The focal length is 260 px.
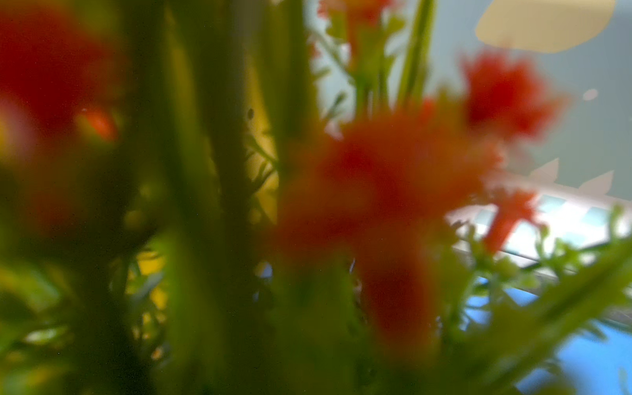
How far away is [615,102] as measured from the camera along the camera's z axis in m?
0.25

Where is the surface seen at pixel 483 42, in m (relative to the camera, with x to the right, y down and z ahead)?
(0.173, -0.150, 0.261)

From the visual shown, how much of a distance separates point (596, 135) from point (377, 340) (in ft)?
1.29

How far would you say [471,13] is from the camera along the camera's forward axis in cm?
25.0

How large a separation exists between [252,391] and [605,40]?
0.37m

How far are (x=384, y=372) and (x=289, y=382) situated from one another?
0.060ft

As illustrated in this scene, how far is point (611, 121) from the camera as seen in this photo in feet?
0.87

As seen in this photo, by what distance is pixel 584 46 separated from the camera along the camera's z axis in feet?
0.77

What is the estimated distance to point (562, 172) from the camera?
12.49 inches

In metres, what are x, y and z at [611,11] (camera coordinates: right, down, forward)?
(0.259, -0.153, 0.214)

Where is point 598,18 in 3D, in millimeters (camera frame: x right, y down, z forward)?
(253, -150, 220)

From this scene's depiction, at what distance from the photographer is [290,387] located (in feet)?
0.16

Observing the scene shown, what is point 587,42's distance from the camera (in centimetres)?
23.2

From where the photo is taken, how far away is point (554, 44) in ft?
0.79

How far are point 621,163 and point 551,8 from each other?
20.0cm

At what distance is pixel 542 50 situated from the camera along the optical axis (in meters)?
0.25
